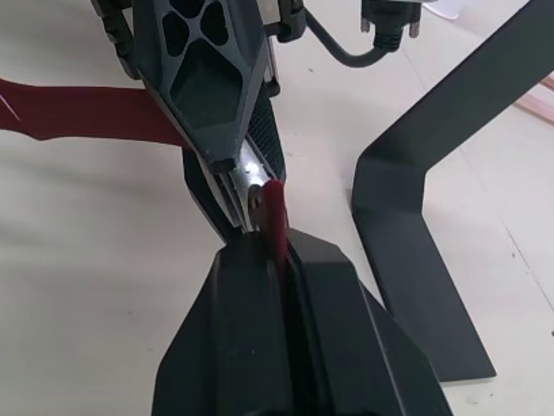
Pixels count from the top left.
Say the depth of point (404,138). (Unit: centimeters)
Close to 28.6cm.

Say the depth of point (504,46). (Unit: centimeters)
Close to 24.2cm.

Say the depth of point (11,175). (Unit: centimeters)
Close to 18.7cm.

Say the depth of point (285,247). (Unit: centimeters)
Close to 8.5cm.

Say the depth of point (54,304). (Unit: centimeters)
Close to 17.0cm.

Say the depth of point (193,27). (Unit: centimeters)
Close to 10.8cm.

